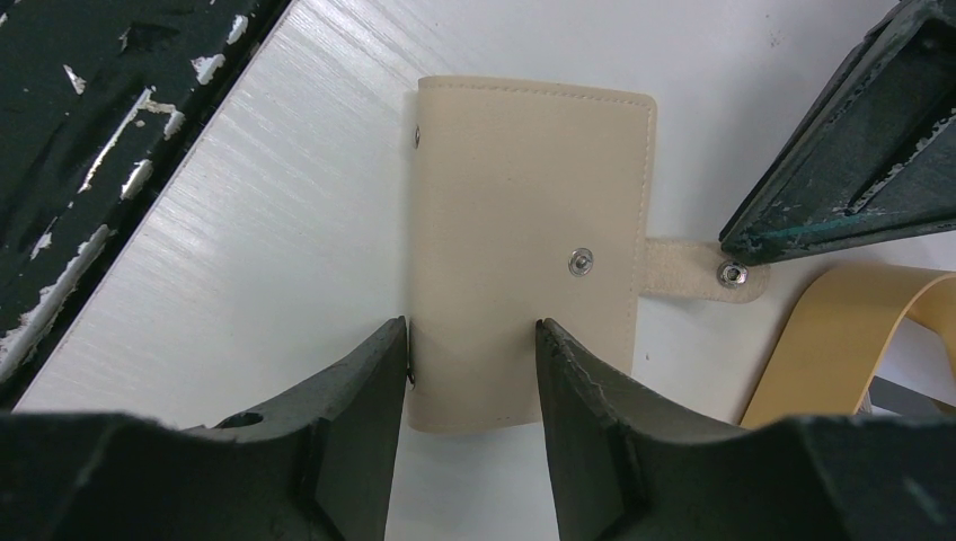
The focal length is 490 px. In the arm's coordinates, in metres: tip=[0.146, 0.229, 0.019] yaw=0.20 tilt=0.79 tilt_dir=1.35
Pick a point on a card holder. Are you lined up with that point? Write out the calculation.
Card holder: at (530, 192)
Going straight down, the gripper lands at: (470, 326)
Error right in the picture ≈ 0.017 m
Error up in the picture ≈ 0.042 m
Picture right, in the arm's axes = (cos(yaw), sin(yaw)) = (cos(0.20), sin(0.20)) = (0.980, 0.199)
Picture up, in the arm's axes = (-sin(yaw), cos(yaw)) = (-0.199, 0.980)
Move = error right * picture right + error up * picture up = 0.017 * (0.980, 0.199) + 0.042 * (-0.199, 0.980) = (0.008, 0.045) m
Target = tip + move = (0.146, 0.229) + (0.008, 0.045) = (0.154, 0.274) m
Length of the move = sqrt(0.008^2 + 0.045^2) = 0.046 m
Lined up (within 0.02 m)? 0.046 >= 0.02, so no
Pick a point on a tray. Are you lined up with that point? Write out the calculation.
Tray: at (817, 338)
Going straight down, the gripper lands at: (470, 326)
Error right in the picture ≈ 0.150 m
Error up in the picture ≈ -0.019 m
Picture right, in the arm's axes = (cos(yaw), sin(yaw)) = (cos(0.20), sin(0.20)) = (0.980, 0.199)
Picture up, in the arm's axes = (-sin(yaw), cos(yaw)) = (-0.199, 0.980)
Move = error right * picture right + error up * picture up = 0.150 * (0.980, 0.199) + (-0.019) * (-0.199, 0.980) = (0.151, 0.011) m
Target = tip + move = (0.146, 0.229) + (0.151, 0.011) = (0.297, 0.240) m
Length of the move = sqrt(0.151^2 + 0.011^2) = 0.151 m
Lined up (within 0.02 m)? 0.151 >= 0.02, so no
